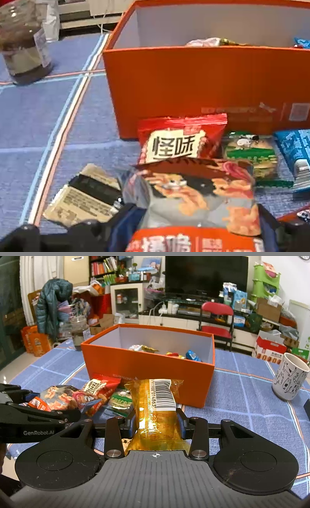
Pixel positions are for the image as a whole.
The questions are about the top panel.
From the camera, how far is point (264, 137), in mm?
Looks like 282 millimetres.
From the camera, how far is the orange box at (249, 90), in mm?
Looks like 252 millimetres.
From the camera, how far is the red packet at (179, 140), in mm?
Looks like 252 millimetres.
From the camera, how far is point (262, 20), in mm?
Looks like 365 millimetres.
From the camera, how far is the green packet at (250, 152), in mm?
Looks like 249 millimetres.
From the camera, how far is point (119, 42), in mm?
Looks like 299 millimetres.
